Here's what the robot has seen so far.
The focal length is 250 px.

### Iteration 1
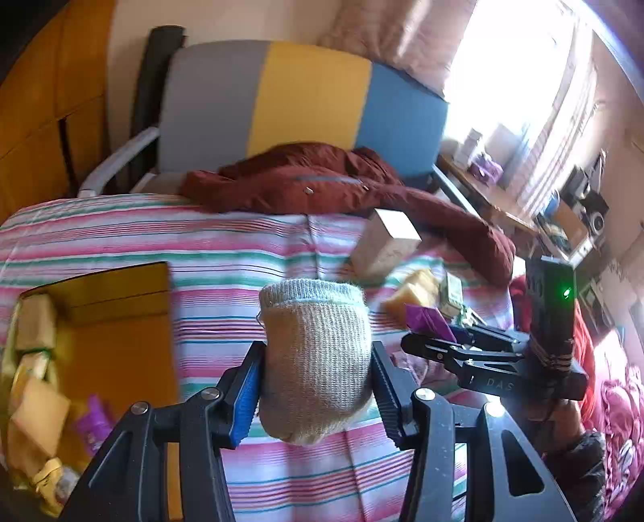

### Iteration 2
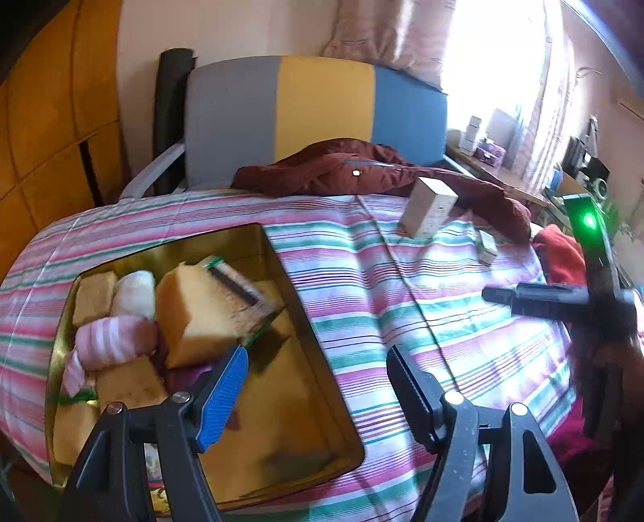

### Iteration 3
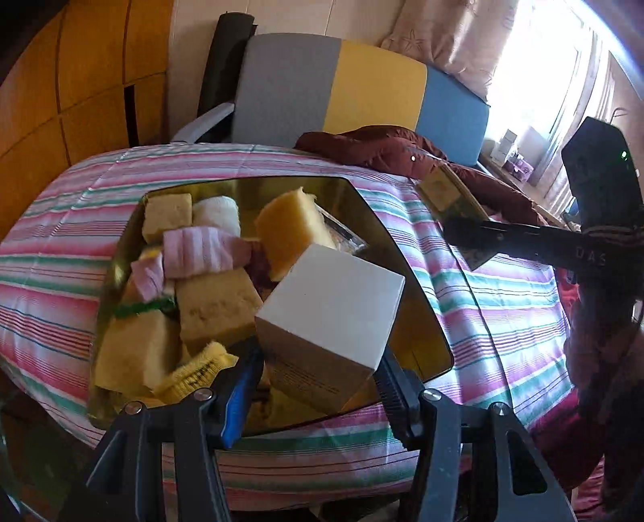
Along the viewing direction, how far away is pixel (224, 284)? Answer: 18.9 cm.
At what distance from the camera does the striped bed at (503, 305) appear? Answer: 29.8 cm.
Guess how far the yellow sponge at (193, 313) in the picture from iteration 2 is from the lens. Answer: 16.7 cm.
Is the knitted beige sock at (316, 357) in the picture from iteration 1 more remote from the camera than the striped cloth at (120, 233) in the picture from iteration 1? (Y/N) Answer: N.
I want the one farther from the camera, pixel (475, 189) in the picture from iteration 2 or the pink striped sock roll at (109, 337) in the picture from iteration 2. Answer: Pixel (475, 189) in the picture from iteration 2.
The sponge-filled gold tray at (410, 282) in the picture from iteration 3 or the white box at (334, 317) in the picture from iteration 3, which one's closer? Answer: The white box.
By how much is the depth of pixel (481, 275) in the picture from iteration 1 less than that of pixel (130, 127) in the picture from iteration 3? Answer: 24.3 cm.
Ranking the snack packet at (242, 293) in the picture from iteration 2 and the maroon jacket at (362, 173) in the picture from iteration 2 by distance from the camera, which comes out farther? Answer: The maroon jacket.
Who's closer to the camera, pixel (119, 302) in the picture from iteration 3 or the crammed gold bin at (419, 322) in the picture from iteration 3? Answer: Pixel (119, 302) in the picture from iteration 3.
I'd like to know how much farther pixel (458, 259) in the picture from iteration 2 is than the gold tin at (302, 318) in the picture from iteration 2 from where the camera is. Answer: 16.0 cm.
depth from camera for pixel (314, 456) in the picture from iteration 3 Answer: 15.4 cm.
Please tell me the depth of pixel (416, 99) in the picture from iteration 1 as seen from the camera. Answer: 71.3 cm.
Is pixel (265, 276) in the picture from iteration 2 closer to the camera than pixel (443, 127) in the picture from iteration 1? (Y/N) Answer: Y.
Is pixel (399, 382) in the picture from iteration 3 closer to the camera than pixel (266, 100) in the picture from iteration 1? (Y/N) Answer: Y.
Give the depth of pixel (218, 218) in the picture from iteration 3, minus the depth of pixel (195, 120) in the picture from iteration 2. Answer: -50.5 cm.
